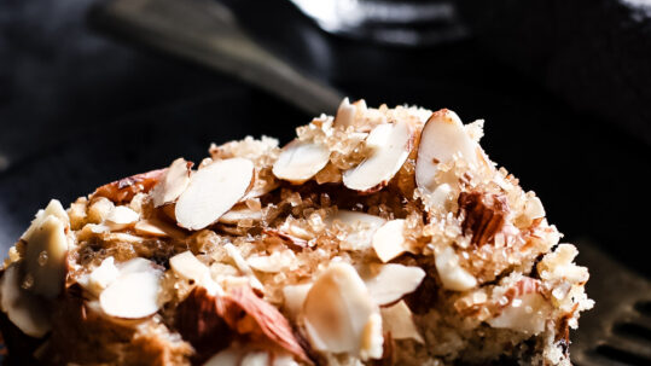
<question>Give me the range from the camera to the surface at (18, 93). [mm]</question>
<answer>About 455 millimeters</answer>
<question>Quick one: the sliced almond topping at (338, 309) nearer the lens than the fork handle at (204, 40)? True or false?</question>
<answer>True</answer>
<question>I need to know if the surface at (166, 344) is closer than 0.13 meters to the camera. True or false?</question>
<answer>False</answer>
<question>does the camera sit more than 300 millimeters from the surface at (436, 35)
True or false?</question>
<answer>True</answer>
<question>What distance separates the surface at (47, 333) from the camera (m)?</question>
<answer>About 0.334 meters</answer>
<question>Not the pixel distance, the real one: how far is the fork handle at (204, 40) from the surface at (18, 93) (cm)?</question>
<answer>About 5.5 centimeters</answer>
